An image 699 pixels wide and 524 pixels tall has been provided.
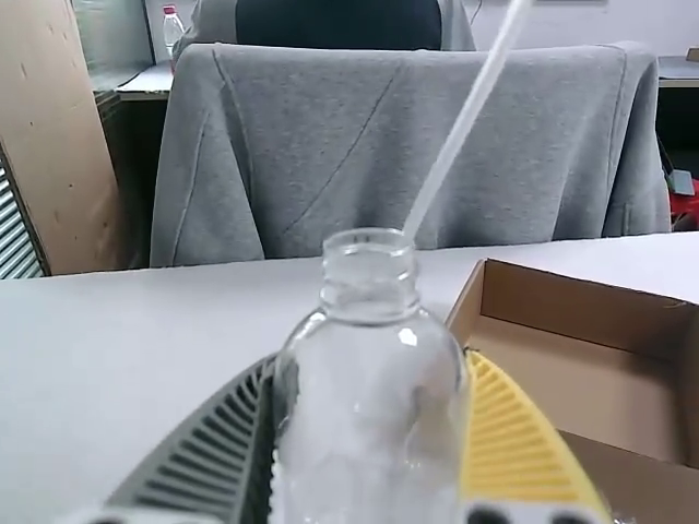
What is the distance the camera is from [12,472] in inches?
10.91

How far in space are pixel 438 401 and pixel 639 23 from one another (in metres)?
2.39

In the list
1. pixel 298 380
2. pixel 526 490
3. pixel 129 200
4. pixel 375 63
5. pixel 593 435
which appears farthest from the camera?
pixel 129 200

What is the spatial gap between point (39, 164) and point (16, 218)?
135 mm

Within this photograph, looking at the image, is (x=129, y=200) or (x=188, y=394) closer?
(x=188, y=394)

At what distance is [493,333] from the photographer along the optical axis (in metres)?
0.38

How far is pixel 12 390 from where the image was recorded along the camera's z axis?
0.34 metres

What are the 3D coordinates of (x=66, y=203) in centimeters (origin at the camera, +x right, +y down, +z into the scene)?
(-58.6, -12.1, 101.7)

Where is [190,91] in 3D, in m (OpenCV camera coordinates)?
(-0.141, -0.151, 0.435)

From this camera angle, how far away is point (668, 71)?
1.80 meters

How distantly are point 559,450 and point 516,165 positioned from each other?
432 mm

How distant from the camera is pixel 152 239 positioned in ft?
1.63

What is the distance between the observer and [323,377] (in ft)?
0.33

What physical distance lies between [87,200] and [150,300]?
819 millimetres

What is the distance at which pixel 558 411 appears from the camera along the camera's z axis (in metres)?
0.31

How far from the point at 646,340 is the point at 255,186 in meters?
0.35

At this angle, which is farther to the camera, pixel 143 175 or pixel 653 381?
pixel 143 175

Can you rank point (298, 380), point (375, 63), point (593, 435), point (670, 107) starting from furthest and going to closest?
point (670, 107) → point (375, 63) → point (593, 435) → point (298, 380)

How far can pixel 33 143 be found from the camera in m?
0.93

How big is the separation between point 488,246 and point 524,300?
0.15 meters

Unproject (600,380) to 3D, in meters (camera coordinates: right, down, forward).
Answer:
(0.167, 0.079, 0.333)

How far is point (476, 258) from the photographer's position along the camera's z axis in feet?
1.61
